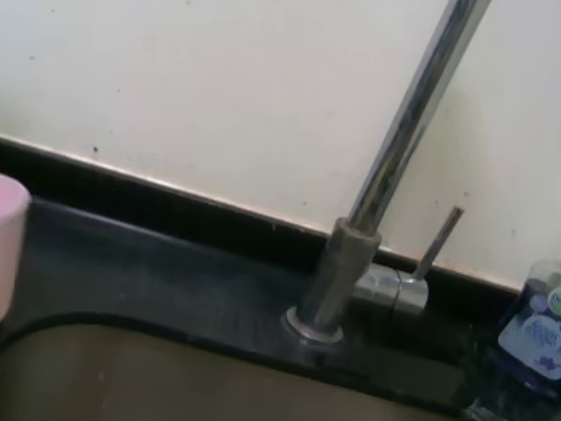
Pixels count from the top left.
Question: Of the blue soap bottle at [556, 326] and the faucet at [389, 187], which lies nearer to the camera?
Answer: The faucet is nearer.

Question: Which is at less depth: the point at [68, 308] or the point at [199, 199]?
Answer: That's the point at [68, 308].

Question: Is the point at [413, 99] or the point at [442, 271] the nearer one?
Answer: The point at [413, 99] is closer.

